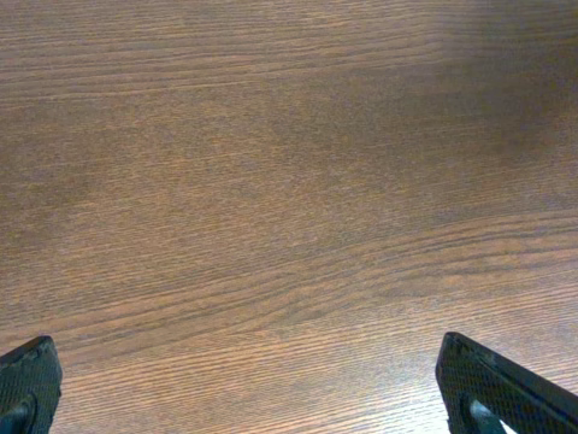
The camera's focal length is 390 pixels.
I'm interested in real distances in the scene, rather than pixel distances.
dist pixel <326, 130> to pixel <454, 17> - 154 millimeters
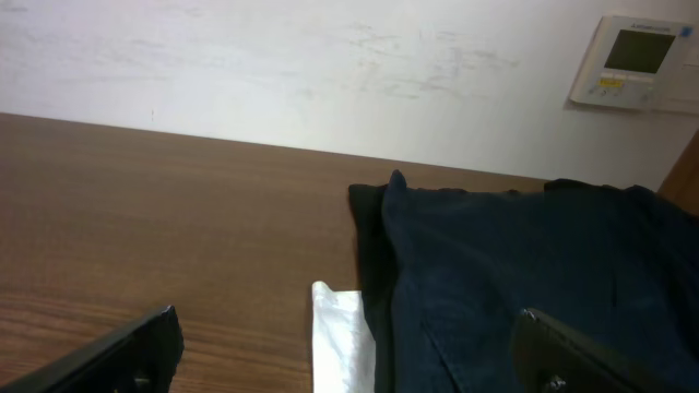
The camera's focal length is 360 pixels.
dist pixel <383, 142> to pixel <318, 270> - 321 millimeters
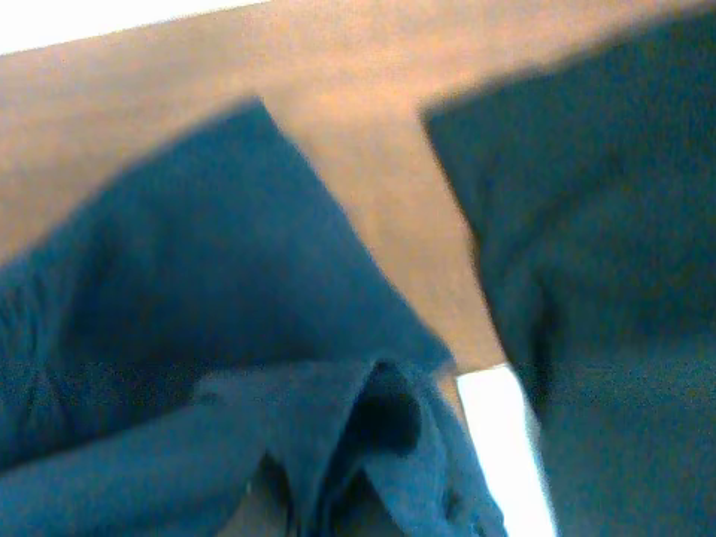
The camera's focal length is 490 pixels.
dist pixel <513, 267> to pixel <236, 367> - 203 millimeters
